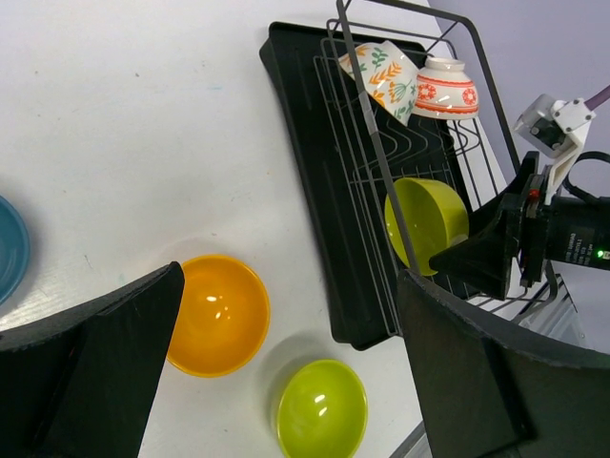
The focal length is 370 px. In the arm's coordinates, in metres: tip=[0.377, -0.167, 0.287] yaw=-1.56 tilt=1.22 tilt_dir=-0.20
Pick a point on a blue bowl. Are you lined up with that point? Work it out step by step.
Blue bowl: at (15, 250)
Spot straight below the gripper: (162, 311)
Offset right in the image ≈ -0.127 m
Offset up in the image ≈ 0.041 m
Image right, in the arm's axes = (cos(yaw), sin(yaw)) = (cos(-1.56), sin(-1.56)) = (0.011, -1.000)
Image up, in the arm's axes = (-sin(yaw), cos(yaw)) = (1.000, 0.011)
Move = offset right · image right + offset up · image up = -0.127 · (0.011, -1.000) + 0.041 · (1.000, 0.011) = (0.040, 0.127) m
Target = tip + move = (0.377, -0.167) + (0.040, 0.127) = (0.417, -0.040) m
Distance to move = √(0.040² + 0.127²) = 0.133 m
Lined up (within 0.02 m)? 0.133 ≥ 0.02, so no
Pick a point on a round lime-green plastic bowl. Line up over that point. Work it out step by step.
Round lime-green plastic bowl: at (322, 409)
Spot straight below the gripper: (162, 311)
Offset right in the image ≈ 0.181 m
Offset up in the image ≈ -0.101 m
Image right, in the arm's axes = (cos(yaw), sin(yaw)) = (cos(-1.56), sin(-1.56)) = (0.011, -1.000)
Image up, in the arm's axes = (-sin(yaw), cos(yaw)) = (1.000, 0.011)
Move = offset right · image right + offset up · image up = 0.181 · (0.011, -1.000) + (-0.101) · (1.000, 0.011) = (-0.099, -0.182) m
Target = tip + move = (0.377, -0.167) + (-0.099, -0.182) = (0.278, -0.349) m
Distance to move = √((-0.099)² + (-0.182)²) = 0.207 m
Lined up to begin with (within 0.02 m)? 0.207 ≥ 0.02, so no
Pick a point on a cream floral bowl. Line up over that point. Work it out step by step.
Cream floral bowl: at (388, 72)
Spot straight below the gripper: (162, 311)
Offset right in the image ≈ 0.179 m
Offset up in the image ≈ 0.257 m
Image right, in the arm's axes = (cos(yaw), sin(yaw)) = (cos(-1.56), sin(-1.56)) = (0.011, -1.000)
Image up, in the arm's axes = (-sin(yaw), cos(yaw)) = (1.000, 0.011)
Move = offset right · image right + offset up · image up = 0.179 · (0.011, -1.000) + 0.257 · (1.000, 0.011) = (0.259, -0.176) m
Target = tip + move = (0.377, -0.167) + (0.259, -0.176) = (0.636, -0.343) m
Distance to move = √(0.259² + (-0.176)²) = 0.313 m
Lined up to begin with (within 0.02 m)? 0.313 ≥ 0.02, so no
